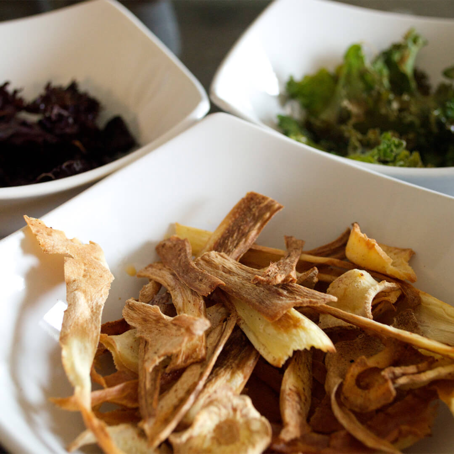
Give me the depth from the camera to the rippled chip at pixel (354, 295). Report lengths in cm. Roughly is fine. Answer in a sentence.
The depth of the rippled chip at pixel (354, 295) is 29 centimeters.
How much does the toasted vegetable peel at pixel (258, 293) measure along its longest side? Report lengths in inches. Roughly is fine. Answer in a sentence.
The longest side of the toasted vegetable peel at pixel (258, 293) is approximately 2 inches.
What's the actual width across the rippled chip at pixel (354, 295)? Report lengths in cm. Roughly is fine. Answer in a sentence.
A grasp on the rippled chip at pixel (354, 295) requires a jaw opening of about 2 centimeters.
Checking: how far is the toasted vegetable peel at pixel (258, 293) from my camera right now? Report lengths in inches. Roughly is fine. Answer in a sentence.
From the lens, the toasted vegetable peel at pixel (258, 293) is about 11 inches away.
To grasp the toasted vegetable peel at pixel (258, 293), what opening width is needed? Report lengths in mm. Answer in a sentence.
For the toasted vegetable peel at pixel (258, 293), the width is 15 millimeters.
